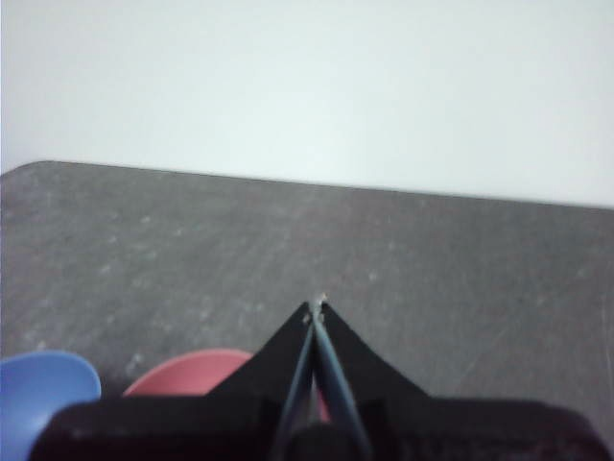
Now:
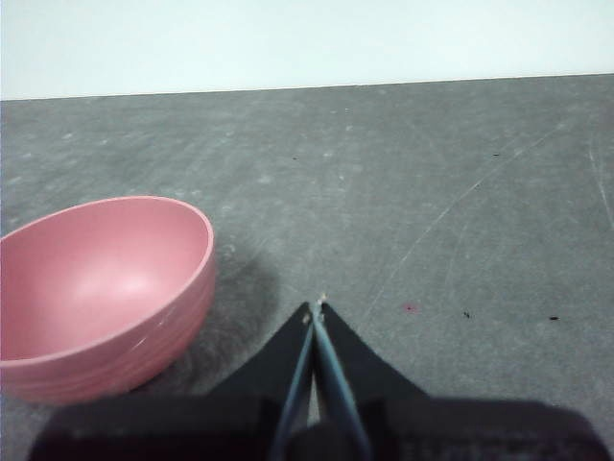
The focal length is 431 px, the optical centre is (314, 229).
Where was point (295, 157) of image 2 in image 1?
[344, 276]
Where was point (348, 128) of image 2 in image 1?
[391, 245]
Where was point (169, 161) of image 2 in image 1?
[236, 265]
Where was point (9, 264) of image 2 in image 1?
hidden
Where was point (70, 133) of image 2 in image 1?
[148, 217]
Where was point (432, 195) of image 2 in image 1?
[462, 342]
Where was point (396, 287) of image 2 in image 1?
hidden
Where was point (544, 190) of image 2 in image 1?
[558, 352]
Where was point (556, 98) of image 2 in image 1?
[580, 235]
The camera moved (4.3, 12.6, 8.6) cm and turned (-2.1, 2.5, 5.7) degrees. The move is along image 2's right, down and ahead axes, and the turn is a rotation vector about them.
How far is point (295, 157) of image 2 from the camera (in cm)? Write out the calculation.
In image 1: (344, 276)
Lens distortion: small
Without the rotation = (344, 276) rotated by (2.1, -2.5, -5.7) degrees = (329, 258)
Shift in y = 258 - 157 = 101 px
Pixels from centre = 258 - 229 = 29 px
Depth = (focal length * move down - pixels from centre * move ahead) / shift = (431 * 12.6 - 29 * 8.6) / 101 = (5430.6 - 249.4) / 101 = 5181.2 / 101 = 51.3 cm
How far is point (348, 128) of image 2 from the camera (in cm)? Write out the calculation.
In image 1: (391, 245)
Lens distortion: small
Without the rotation = (391, 245) rotated by (2.1, -2.5, -5.7) degrees = (372, 222)
Shift in y = 222 - 128 = 94 px
Pixels from centre = 222 - 229 = -7 px
Depth = (focal length * move down - pixels from centre * move ahead) / shift = (431 * 12.6 - (-7) * 8.6) / 94 = (5430.6 - (-60.2)) / 94 = 5490.8 / 94 = 58.4 cm
